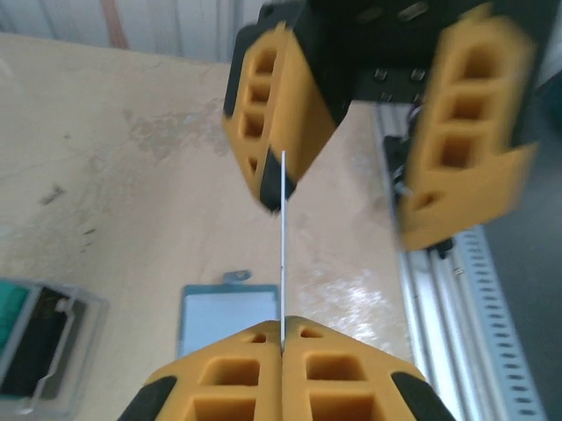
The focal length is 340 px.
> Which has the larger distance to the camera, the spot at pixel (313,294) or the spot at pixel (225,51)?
The spot at pixel (225,51).
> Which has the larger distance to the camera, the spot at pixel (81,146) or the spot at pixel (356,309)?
The spot at pixel (81,146).
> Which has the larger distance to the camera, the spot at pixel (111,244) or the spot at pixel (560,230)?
The spot at pixel (560,230).
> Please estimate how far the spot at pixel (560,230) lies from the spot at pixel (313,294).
About 39.7 cm.
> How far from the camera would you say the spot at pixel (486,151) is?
About 8.8 cm.
